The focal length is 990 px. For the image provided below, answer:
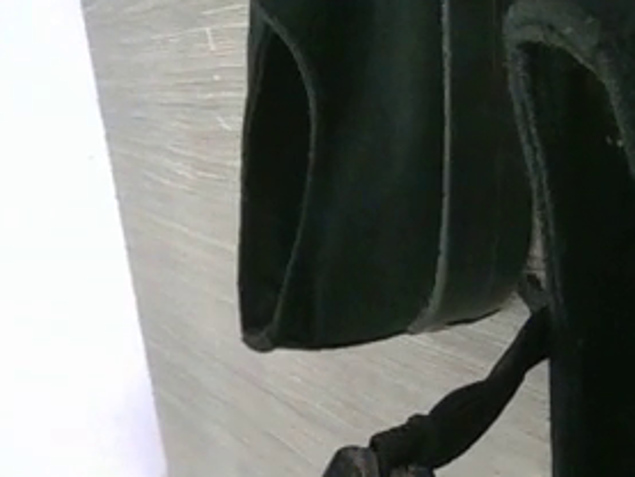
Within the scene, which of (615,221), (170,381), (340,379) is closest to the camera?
(615,221)

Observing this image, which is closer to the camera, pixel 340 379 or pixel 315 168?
pixel 315 168

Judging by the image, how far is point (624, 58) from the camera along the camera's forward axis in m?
0.13

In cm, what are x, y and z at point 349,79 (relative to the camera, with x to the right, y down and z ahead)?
(0.9, -4.0, 25.7)

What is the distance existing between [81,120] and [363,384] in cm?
43.0

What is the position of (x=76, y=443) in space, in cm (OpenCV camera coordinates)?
(-19.0, 16.4, 79.4)

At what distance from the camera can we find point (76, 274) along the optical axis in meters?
0.77

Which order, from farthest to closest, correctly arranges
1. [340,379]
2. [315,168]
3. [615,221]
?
[340,379]
[315,168]
[615,221]

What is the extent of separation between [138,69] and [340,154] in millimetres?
358

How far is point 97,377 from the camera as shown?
2.601 ft

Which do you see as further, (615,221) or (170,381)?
(170,381)

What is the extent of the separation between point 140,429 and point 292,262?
58.5cm

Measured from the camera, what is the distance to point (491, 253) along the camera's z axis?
0.881 ft

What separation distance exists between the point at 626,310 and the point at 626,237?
12 mm

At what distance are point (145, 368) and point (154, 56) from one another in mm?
320

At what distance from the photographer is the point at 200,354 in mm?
600

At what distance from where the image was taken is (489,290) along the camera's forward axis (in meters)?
0.28

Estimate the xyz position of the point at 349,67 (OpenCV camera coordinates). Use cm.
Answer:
(0.9, -4.2, 25.7)

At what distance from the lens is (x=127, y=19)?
23.59 inches

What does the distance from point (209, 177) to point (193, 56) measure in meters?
0.06

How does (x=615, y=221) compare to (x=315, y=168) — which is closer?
(x=615, y=221)

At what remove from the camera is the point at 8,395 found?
0.77 meters

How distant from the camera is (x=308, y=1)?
0.827 feet
